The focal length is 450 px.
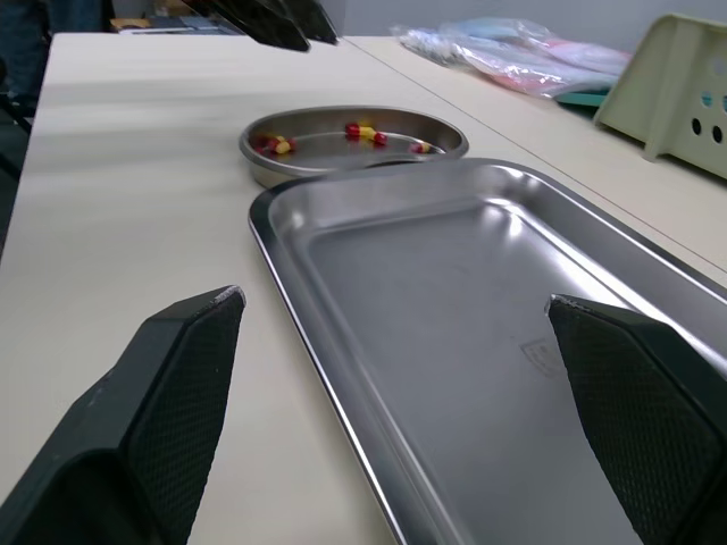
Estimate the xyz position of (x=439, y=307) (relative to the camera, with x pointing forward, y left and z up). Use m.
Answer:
(0.225, -0.037, -0.017)

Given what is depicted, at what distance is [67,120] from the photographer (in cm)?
36.6

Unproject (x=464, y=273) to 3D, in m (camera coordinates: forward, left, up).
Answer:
(0.250, -0.056, 0.000)

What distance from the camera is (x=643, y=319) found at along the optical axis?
0.077 m

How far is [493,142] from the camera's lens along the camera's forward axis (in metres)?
0.418

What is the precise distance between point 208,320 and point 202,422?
0.057 ft

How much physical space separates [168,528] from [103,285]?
0.608 ft

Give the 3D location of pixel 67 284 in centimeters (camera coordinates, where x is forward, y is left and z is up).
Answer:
(21.5, 14.5, -0.5)

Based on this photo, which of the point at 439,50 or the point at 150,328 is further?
the point at 439,50

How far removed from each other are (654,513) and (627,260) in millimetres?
217

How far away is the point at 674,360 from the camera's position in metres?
0.067

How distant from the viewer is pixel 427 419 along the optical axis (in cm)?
17.3

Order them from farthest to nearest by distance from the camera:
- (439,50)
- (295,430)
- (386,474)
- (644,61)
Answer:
(439,50) > (644,61) > (295,430) > (386,474)

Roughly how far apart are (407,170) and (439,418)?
170 mm

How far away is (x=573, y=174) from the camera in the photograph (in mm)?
378

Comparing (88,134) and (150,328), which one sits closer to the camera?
(150,328)

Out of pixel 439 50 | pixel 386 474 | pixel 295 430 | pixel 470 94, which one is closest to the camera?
pixel 386 474

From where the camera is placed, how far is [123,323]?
0.199 meters

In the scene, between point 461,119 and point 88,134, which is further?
point 461,119

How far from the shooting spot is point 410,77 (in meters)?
0.572

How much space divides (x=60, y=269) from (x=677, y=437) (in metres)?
0.257

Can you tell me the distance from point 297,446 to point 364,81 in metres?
0.485

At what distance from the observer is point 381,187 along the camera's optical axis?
28.6 centimetres
